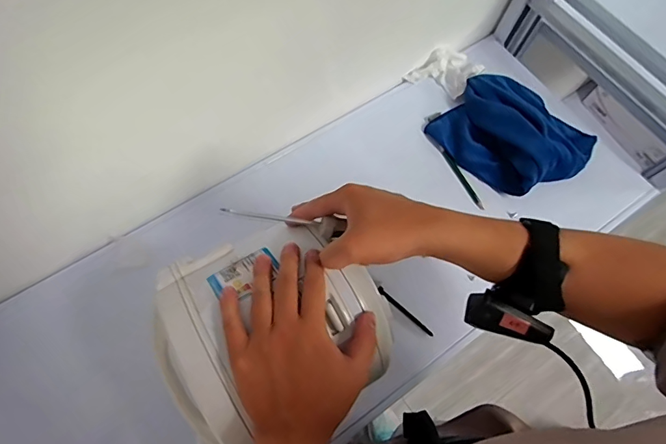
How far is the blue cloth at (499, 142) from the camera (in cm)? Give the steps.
Edge pixels: (466, 82), (585, 167)
Actual size ≈ 23.6 cm
Size in pixels = √((585 − 466)² + (167 − 82)²) = 146 px
Focal length ≈ 440 px
Distance from the camera = focal length × actual size ÷ size in pixels = 440 × 23.6 ÷ 146 = 71.1 cm
